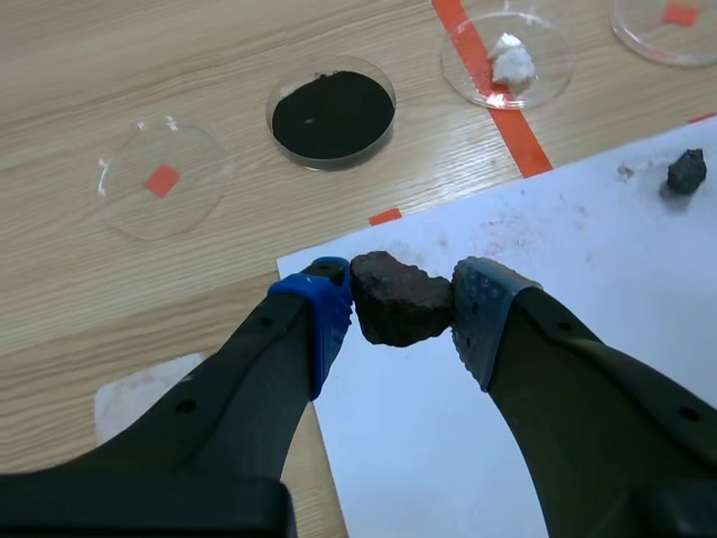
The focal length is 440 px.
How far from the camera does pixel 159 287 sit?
0.266 m

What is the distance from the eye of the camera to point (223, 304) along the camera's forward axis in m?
0.260

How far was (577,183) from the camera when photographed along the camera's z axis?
27.1cm

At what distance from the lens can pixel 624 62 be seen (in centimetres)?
30.2

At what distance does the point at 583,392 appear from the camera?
8.1 centimetres

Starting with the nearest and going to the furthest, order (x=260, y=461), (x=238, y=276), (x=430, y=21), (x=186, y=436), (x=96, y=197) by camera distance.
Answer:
1. (x=186, y=436)
2. (x=260, y=461)
3. (x=238, y=276)
4. (x=96, y=197)
5. (x=430, y=21)

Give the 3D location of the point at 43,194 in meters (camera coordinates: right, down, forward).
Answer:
(-0.217, -0.056, 0.297)

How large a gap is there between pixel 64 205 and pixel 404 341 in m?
0.276

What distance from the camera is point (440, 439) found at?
0.225m

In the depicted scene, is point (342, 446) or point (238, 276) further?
point (238, 276)

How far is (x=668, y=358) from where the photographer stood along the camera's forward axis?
0.231 m

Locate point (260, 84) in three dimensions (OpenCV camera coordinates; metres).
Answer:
(-0.074, -0.139, 0.317)

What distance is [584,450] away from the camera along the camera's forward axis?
0.266 ft

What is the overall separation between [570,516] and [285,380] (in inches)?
2.53

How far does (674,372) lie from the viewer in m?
0.228

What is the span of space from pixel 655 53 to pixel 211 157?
31.5 cm

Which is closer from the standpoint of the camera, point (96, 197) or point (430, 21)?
point (96, 197)

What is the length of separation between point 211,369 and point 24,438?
0.236 meters

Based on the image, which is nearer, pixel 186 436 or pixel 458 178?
pixel 186 436

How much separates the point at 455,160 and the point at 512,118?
0.169 ft

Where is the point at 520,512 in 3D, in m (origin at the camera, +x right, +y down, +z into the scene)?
(0.076, 0.114, 0.211)

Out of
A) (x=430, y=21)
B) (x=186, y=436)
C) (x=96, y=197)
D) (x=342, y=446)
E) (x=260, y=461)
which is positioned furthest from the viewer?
(x=430, y=21)

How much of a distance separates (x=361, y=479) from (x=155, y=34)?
0.357 meters
